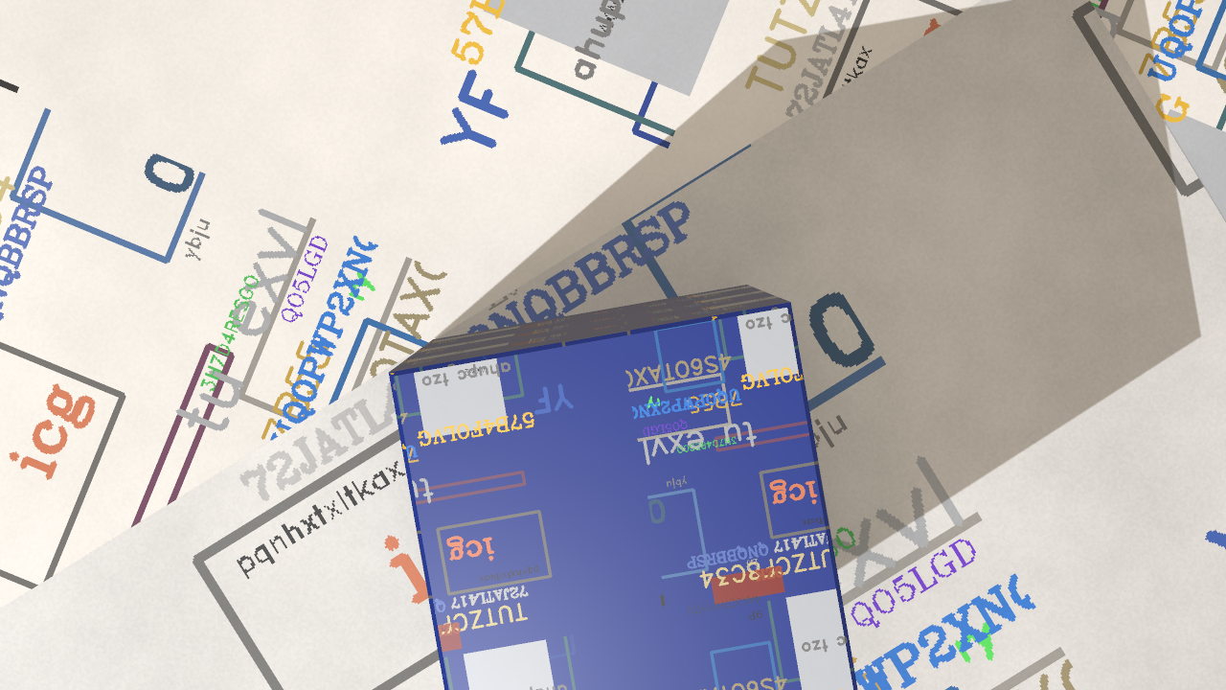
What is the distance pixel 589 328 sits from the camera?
2.354 ft

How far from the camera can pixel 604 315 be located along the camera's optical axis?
2.594ft

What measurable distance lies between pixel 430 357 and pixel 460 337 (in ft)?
0.372

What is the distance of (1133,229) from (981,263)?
0.035 metres

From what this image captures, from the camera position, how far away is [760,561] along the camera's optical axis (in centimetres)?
66.2

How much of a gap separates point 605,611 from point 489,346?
72mm

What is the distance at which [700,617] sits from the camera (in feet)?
2.172

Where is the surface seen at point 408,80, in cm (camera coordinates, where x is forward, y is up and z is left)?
(84.6, 5.9, 4.6)

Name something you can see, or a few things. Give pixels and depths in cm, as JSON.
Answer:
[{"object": "box", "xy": [624, 501], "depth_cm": 66.1}]

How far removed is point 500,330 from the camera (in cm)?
82.4

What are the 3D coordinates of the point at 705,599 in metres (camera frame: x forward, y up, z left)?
(0.662, -0.045, -0.016)

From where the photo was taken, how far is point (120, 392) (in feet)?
2.783

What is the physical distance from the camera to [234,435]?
84.9 centimetres

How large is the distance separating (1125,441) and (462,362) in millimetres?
237

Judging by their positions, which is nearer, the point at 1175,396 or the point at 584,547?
the point at 584,547

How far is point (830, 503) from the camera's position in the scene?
850 millimetres

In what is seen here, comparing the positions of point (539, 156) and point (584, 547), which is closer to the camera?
point (584, 547)

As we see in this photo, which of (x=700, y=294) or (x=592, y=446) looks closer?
(x=592, y=446)
